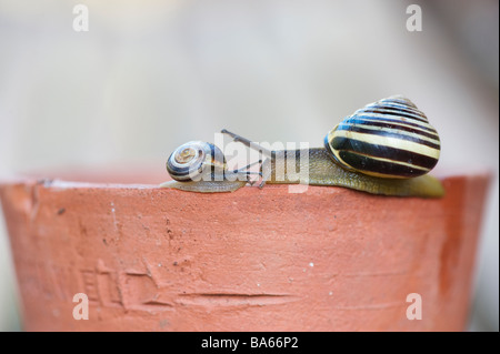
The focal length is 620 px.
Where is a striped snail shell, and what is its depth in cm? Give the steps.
Pixel: (386, 140)
Endpoints: (325, 140), (439, 141)
Size in the image = √((439 - 325)² + (141 - 140)²) = 114 px
Physical size ≈ 2.1 cm
Distance from the camera = focal length · physical size / size in the image = 620 · 2.1 / 114 = 11.4 cm
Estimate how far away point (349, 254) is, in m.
0.12
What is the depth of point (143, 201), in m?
0.11
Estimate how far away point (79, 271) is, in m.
0.12
